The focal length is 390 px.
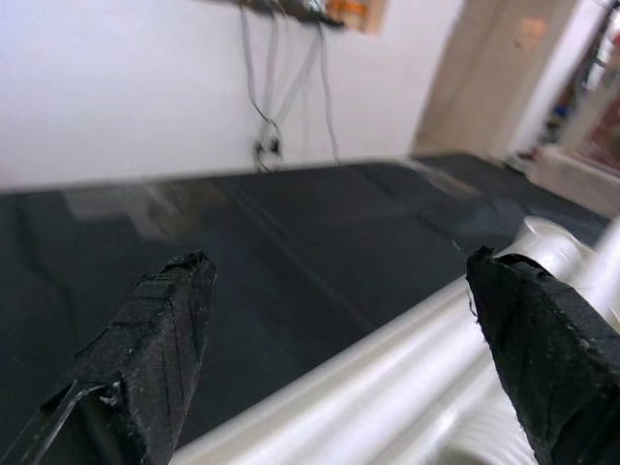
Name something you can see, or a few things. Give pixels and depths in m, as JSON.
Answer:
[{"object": "loose legs", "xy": [408, 387], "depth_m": 0.222}]

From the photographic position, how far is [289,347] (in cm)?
28.0

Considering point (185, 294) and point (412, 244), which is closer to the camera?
point (185, 294)

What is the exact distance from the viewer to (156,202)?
40.6cm

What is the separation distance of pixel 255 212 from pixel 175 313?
0.357m

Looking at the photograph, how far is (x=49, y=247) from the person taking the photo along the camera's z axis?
31.5 centimetres

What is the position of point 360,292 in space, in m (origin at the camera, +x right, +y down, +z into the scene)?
(0.045, 0.055, 0.349)

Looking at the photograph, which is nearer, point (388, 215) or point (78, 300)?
point (78, 300)

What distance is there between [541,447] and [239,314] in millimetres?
245

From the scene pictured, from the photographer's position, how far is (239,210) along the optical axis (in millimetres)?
427

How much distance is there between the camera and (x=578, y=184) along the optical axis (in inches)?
37.17

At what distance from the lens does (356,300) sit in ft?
1.113

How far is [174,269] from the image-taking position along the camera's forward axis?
88 millimetres

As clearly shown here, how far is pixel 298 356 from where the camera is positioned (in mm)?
274

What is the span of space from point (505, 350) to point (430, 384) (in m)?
0.154

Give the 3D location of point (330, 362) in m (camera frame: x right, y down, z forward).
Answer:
(0.014, 0.092, 0.272)

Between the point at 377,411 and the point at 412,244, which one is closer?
the point at 377,411

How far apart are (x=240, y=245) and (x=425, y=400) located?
21.9cm
